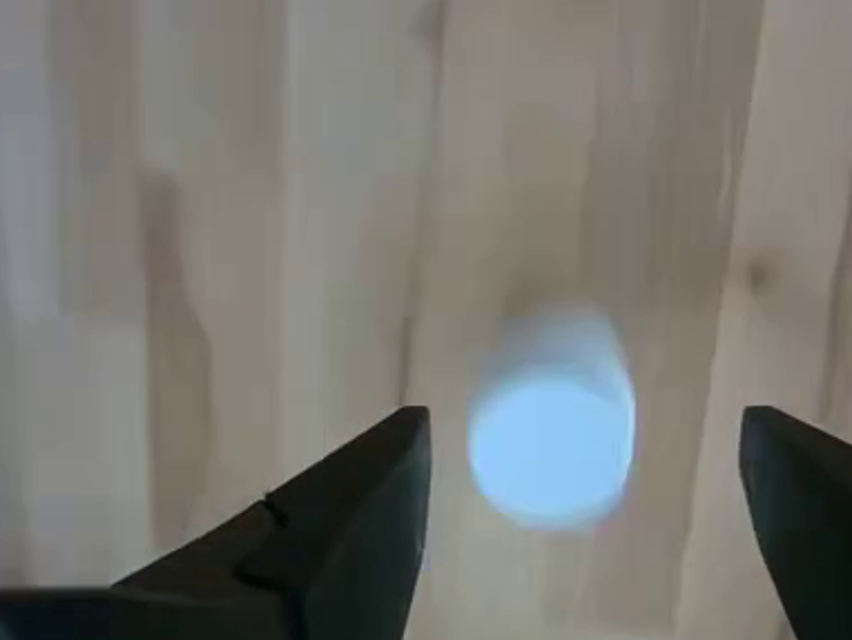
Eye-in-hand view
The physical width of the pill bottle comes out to 1.6 in.
